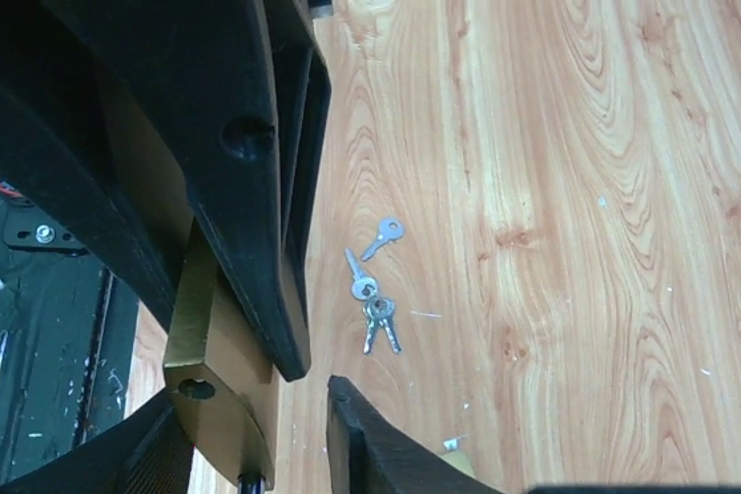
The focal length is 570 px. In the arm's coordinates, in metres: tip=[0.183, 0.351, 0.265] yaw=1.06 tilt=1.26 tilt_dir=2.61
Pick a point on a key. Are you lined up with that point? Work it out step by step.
Key: pixel (391, 229)
Spot straight below the gripper: (263, 391)
Gap right in the image ~ 0.098 m
Gap up in the image ~ 0.191 m
Image right, in the arm's axes = (cos(yaw), sin(yaw)) = (cos(1.06), sin(1.06)) = (0.489, 0.872)
Image up, in the arm's axes = (-sin(yaw), cos(yaw)) = (-0.872, 0.489)
Move = gap right * image right + gap up * image up = 0.098 * (0.489, 0.872) + 0.191 * (-0.872, 0.489) = (-0.119, 0.179) m
New position = tip + move = (0.183, 0.351) + (-0.119, 0.179) = (0.064, 0.530) m
Length of the move = sqrt((-0.119)**2 + 0.179**2) = 0.215 m
Lined up (within 0.02 m)? 0.215 >= 0.02, so no
